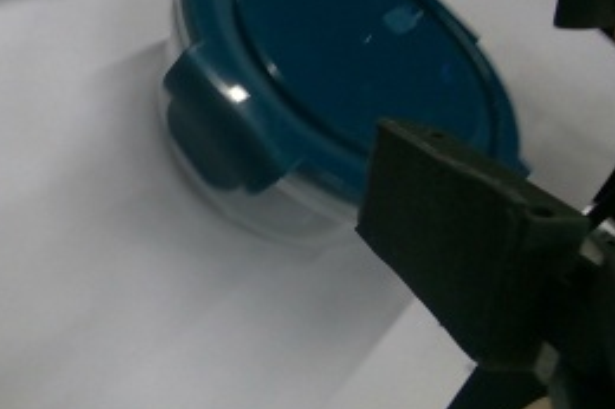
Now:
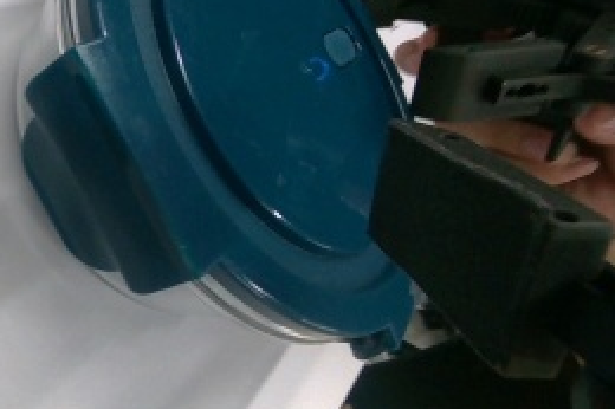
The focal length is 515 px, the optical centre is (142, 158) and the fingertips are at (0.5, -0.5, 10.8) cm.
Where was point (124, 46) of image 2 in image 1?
[219, 45]
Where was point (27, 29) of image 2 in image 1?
[158, 64]
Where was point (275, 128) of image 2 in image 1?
[342, 82]
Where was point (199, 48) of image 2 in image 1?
[274, 40]
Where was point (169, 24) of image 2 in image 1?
[248, 29]
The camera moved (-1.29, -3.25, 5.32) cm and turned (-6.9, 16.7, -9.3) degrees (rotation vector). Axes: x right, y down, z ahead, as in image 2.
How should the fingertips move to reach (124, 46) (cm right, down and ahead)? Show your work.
In image 1: (219, 45)
Lens distortion: small
With the camera's turn undone = (219, 45) rotated by (6.9, -16.7, 9.3) degrees = (91, -19)
Shift in y = -19 - 46 = -65 px
Pixels from centre = -19 - 158 = -177 px
Depth = (focal length * move down - pixels from centre * move ahead) / shift = (515 * (-3.25) - (-177) * 5.32) / (-65) = (-1673.75 - (-941.64)) / (-65) = -732.11 / (-65) = 11.3 cm
Right of the camera = (x - centre x) * depth / focal length = (124 - 142) * 11.3 / 515 = -0.4 cm
Down from the camera = (y - centre y) * depth / focal length = (46 - 158) * 11.3 / 515 = -2.5 cm
From the fingertips = (right, down, depth) - fingertips = (-0.4, -2.5, 11.3) - (0.5, -0.5, 10.8) = (-0.9, -2.0, 0.5) cm
Between the fingers? maybe
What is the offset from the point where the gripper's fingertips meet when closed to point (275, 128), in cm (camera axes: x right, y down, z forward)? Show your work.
In image 1: (342, 82)
Lens distortion: small
With the camera's turn undone = (342, 82) rotated by (6.9, -16.7, 9.3) degrees = (199, 45)
Shift in y = 45 - 128 = -83 px
Pixels from centre = 45 - 158 = -113 px
Depth = (focal length * move down - pixels from centre * move ahead) / shift = (515 * (-3.25) - (-113) * 5.32) / (-83) = (-1673.75 - (-601.16)) / (-83) = -1072.59 / (-83) = 12.9 cm
Right of the camera = (x - centre x) * depth / focal length = (275 - 142) * 12.9 / 515 = 3.3 cm
Down from the camera = (y - centre y) * depth / focal length = (128 - 158) * 12.9 / 515 = -0.8 cm
From the fingertips = (right, down, depth) - fingertips = (3.3, -0.8, 12.9) - (0.5, -0.5, 10.8) = (2.8, -0.3, 2.1) cm
Between the fingers? no
